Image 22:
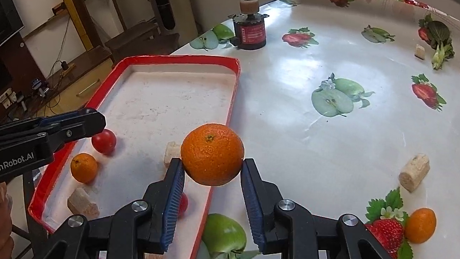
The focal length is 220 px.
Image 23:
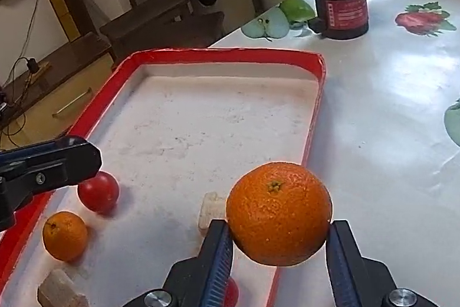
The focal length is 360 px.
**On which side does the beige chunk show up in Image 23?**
left

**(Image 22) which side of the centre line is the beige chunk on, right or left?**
left

